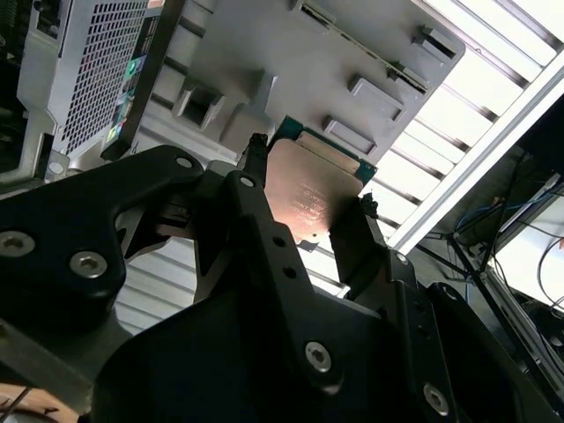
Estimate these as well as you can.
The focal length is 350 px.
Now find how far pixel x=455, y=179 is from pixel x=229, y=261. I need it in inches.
Approximately 15.0 inches
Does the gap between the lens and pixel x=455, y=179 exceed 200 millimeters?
Yes
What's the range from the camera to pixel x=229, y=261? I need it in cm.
Approximately 9.1 centimeters
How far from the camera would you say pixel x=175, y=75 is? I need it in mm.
Approximately 347 millimeters
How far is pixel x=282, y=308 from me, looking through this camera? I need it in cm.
Approximately 6.7 centimeters
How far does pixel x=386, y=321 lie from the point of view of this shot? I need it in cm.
Approximately 8.9 centimeters
